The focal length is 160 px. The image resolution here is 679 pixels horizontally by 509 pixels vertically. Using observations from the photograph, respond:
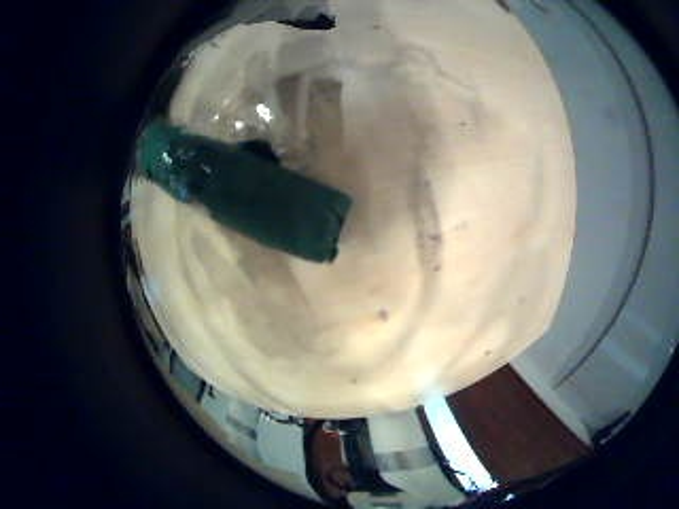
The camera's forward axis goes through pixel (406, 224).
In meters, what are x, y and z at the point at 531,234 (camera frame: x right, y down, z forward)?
(0.112, 0.009, 0.121)

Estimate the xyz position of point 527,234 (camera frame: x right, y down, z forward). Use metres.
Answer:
(0.105, 0.009, 0.119)

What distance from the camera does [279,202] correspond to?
51 mm

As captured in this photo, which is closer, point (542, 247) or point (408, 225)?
point (408, 225)

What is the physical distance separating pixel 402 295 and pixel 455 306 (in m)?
0.05

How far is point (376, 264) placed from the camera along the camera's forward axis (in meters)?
0.09

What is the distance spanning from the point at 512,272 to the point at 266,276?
0.19 metres

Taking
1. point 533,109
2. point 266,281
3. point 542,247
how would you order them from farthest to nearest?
1. point 542,247
2. point 533,109
3. point 266,281

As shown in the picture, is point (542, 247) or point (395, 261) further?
point (542, 247)

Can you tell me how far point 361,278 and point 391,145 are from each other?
0.257 ft

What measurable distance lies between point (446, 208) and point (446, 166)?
2.5cm

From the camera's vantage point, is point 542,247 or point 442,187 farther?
point 542,247

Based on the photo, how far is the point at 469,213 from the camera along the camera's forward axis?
0.10 metres

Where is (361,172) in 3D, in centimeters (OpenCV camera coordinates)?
(-2.3, -2.6, 7.7)

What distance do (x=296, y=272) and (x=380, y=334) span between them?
2.97 inches

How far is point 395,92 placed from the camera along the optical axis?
7.2cm

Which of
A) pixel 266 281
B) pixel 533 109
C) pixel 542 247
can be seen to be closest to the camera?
pixel 266 281

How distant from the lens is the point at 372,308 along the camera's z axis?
98 mm

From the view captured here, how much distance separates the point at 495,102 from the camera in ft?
0.29

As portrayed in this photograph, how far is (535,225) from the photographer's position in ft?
0.40

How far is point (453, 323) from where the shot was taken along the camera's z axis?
0.12 metres

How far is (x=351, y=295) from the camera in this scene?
93 millimetres

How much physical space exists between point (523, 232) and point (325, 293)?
6.18 inches
